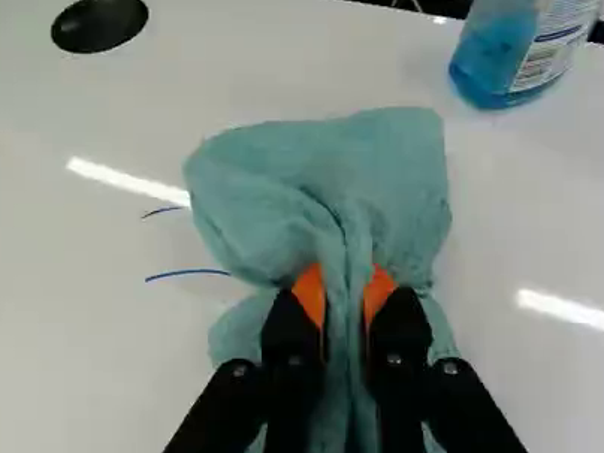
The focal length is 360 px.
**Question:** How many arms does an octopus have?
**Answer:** Eight arms

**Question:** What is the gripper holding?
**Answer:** It is holding a teal cloth.

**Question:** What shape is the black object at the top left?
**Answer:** Round, like an oval

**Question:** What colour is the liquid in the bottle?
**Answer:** The liquid is blue.

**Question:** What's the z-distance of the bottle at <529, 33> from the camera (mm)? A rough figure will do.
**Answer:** roughly 208 millimetres

